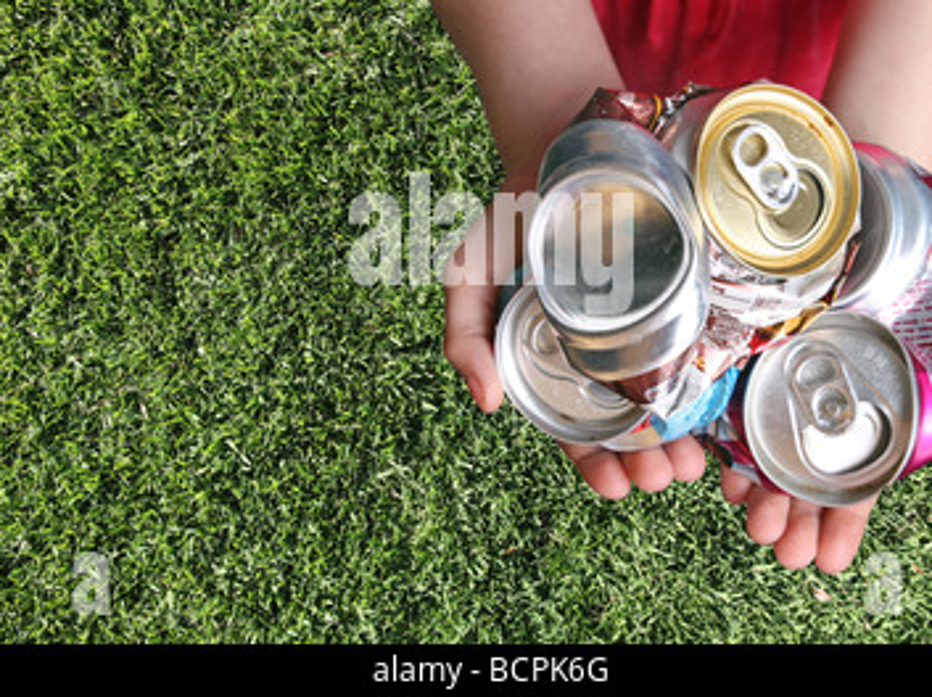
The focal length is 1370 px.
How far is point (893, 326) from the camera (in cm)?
41.5
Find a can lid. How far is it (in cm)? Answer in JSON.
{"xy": [832, 410], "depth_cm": 41.7}
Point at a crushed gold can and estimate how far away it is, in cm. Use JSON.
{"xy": [769, 196], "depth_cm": 36.1}
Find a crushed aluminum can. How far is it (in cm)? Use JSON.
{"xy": [640, 249], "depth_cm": 34.9}
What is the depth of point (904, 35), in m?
0.434
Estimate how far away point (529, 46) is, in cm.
43.6
